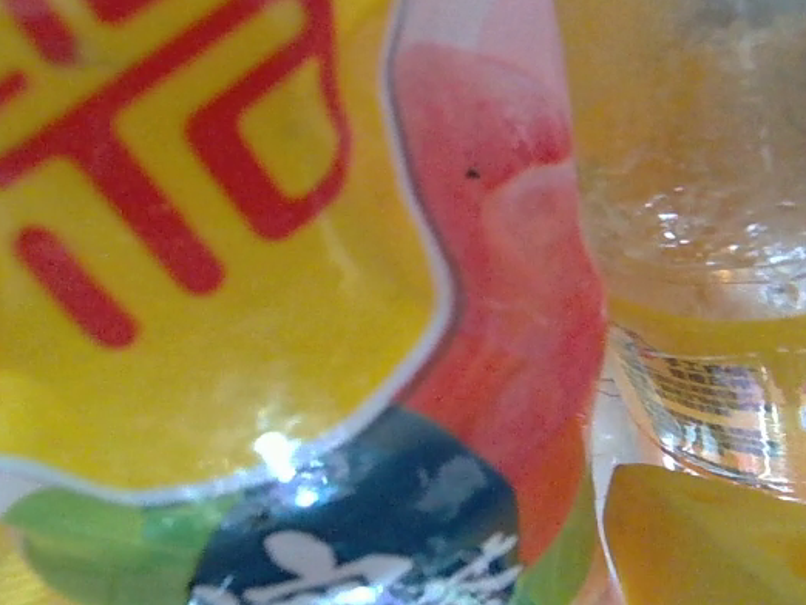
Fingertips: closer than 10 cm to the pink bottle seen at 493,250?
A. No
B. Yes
B.
